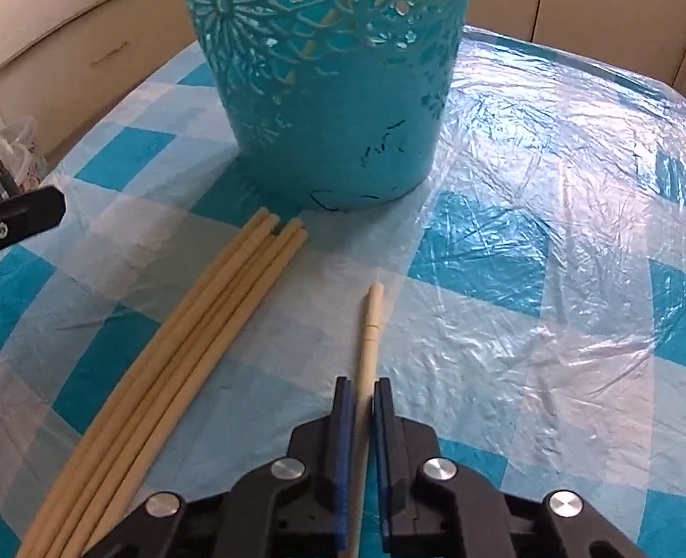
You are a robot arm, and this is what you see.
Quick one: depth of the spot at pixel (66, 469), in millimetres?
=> 109 millimetres.
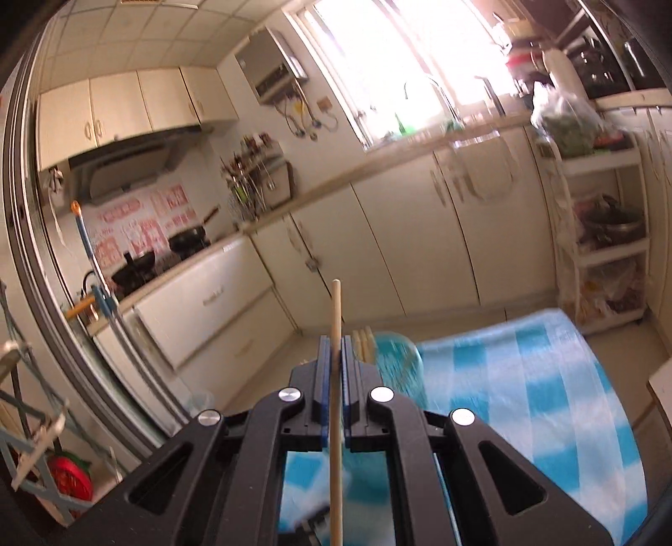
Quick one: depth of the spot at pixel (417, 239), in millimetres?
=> 992 millimetres.
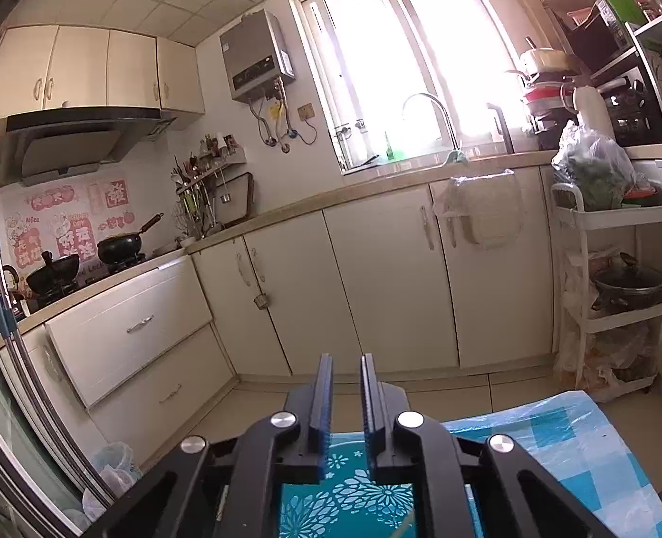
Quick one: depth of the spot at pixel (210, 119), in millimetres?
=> 1619 millimetres.
